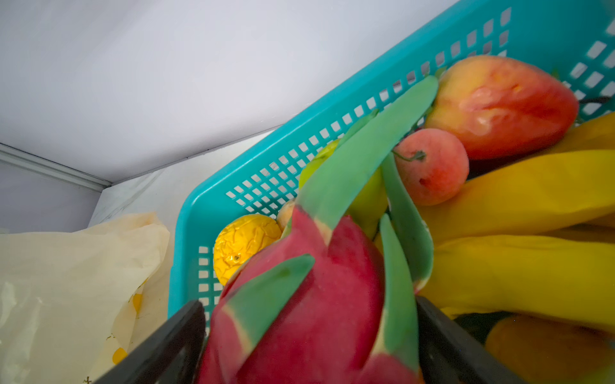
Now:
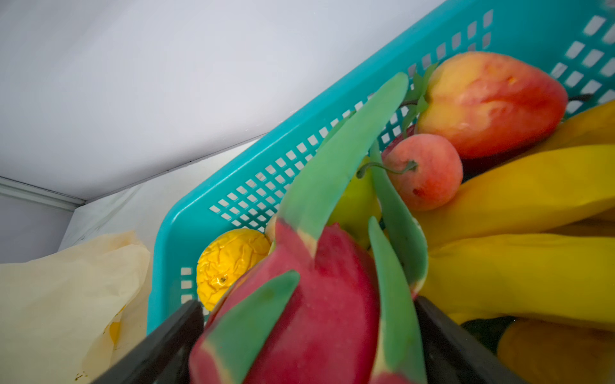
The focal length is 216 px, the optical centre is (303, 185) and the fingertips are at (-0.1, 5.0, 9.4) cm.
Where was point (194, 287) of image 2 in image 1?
[210, 264]
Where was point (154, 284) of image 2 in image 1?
[175, 259]
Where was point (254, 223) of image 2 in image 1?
[266, 210]
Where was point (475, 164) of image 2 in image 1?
[480, 166]
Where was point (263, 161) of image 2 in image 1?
[277, 151]
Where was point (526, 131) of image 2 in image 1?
[532, 135]
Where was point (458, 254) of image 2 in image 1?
[456, 252]
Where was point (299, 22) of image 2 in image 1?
[316, 17]
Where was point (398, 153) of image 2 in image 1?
[407, 144]
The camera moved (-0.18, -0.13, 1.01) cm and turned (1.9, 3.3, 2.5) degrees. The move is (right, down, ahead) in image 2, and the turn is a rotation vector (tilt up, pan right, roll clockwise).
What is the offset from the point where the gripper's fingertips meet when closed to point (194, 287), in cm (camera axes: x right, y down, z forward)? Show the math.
Match in image 1: (210, 264)
Lens distortion: small
Without the rotation = (210, 264) rotated by (-1.9, -3.3, -2.5) degrees = (197, 279)
Parallax in y = 279 - 287 = -8 px, too small to triangulate
Estimated depth ≈ 18.3 cm
Right of the camera ≈ -9.3 cm
Down from the camera ≈ 8.1 cm
Offset = (right, down, depth) - fingertips = (-9.3, 8.1, 18.3) - (-0.1, 5.0, 9.4) = (-9.2, 3.1, 8.9) cm
Would the fingertips close on that exact spot? no
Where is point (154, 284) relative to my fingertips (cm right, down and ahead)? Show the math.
Match in image 1: (175, 259)
Lens distortion: small
Without the rotation = (175, 259) rotated by (-1.9, -3.3, -2.5) degrees = (160, 276)
Parallax in y = 276 - 284 = -8 px, too small to triangulate
Estimated depth ≈ 16.9 cm
Right of the camera ≈ -11.7 cm
Down from the camera ≈ 7.2 cm
Offset = (right, down, depth) - fingertips = (-11.7, 7.2, 16.9) - (-0.1, 5.0, 9.4) = (-11.6, 2.2, 7.5) cm
Would the fingertips close on that exact spot? no
